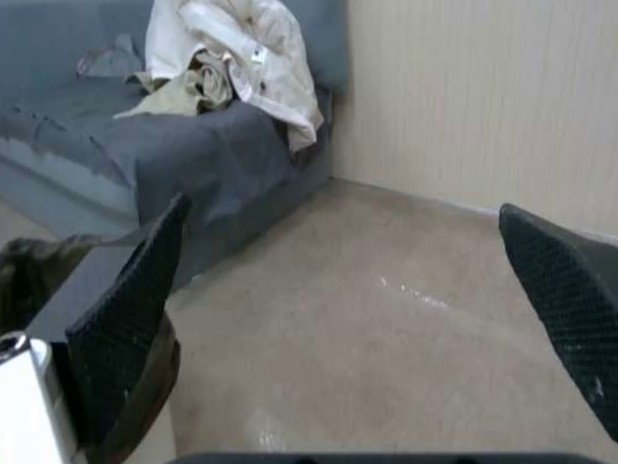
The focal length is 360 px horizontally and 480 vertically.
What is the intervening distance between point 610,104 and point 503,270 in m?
0.384

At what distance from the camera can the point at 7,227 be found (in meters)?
1.227

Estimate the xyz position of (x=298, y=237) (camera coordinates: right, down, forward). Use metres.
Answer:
(-0.028, 0.012, 1.036)

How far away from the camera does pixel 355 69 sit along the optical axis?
1168 millimetres

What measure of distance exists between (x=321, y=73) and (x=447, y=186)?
0.464 metres

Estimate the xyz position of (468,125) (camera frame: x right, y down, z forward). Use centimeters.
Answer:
(45.2, -22.7, 101.8)

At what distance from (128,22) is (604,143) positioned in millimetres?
1719

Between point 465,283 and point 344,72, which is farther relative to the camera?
point 344,72

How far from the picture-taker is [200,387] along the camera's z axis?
65.4 centimetres

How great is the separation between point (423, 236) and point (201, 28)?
0.746 m

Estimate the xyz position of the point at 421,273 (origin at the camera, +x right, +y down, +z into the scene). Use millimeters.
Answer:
(266, 73, 855)

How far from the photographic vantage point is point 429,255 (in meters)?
0.915

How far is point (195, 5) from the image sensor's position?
3.427ft

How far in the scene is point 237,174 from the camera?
89.1 centimetres

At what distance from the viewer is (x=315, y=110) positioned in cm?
101.6

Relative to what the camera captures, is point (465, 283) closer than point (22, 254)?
No

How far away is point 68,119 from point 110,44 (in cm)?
87.2

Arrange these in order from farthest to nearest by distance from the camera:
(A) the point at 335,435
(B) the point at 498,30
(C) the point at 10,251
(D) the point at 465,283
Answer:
(B) the point at 498,30
(D) the point at 465,283
(A) the point at 335,435
(C) the point at 10,251

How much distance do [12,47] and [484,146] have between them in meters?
1.778

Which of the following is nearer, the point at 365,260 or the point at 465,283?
the point at 465,283

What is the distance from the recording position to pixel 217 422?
59.4cm

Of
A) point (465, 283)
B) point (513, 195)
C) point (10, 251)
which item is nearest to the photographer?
point (10, 251)

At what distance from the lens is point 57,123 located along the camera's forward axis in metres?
0.905
